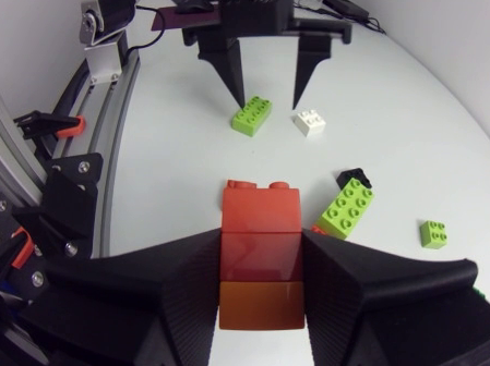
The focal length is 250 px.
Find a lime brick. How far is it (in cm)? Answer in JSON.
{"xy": [251, 114], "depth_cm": 32.9}
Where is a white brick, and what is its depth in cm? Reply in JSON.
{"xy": [309, 122], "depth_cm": 33.5}
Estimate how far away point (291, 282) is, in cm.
8.8
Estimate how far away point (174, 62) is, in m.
0.431
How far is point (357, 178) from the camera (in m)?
0.290
